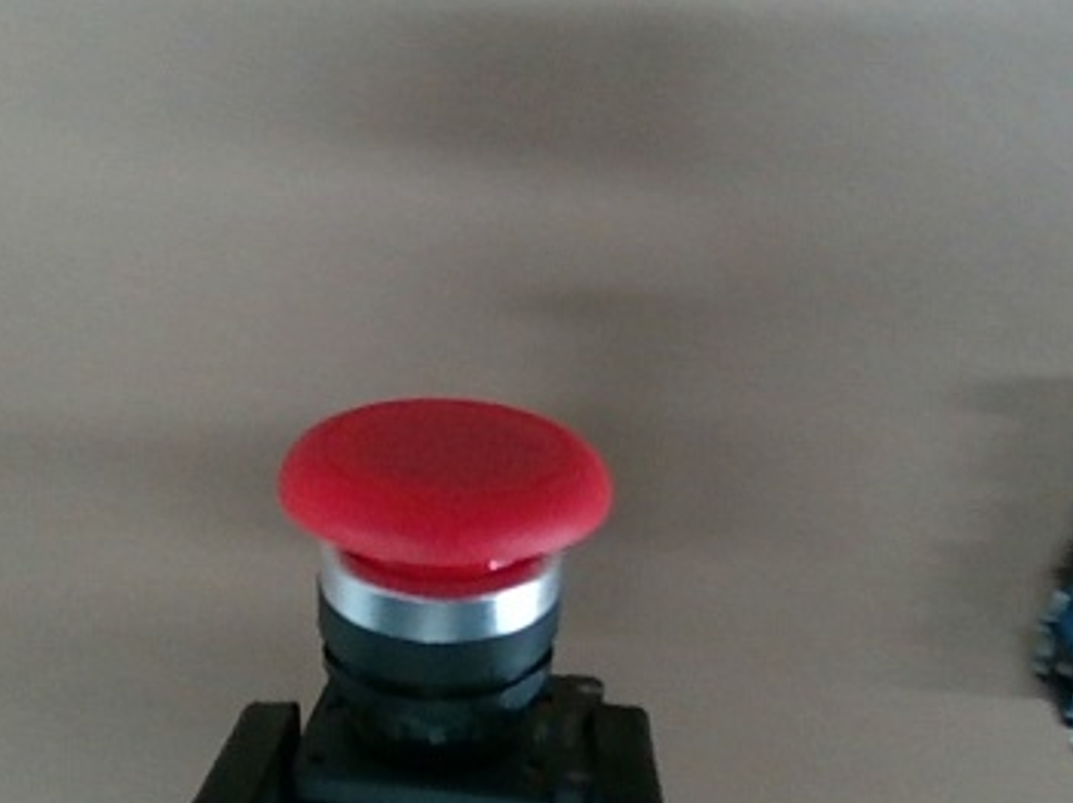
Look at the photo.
Query: I'd like the distance from the camera to the red-capped button. I need it in meters.
Result: 0.134 m
Query: Check whether the width of the red-capped button is under 0.083 m.
Result: yes
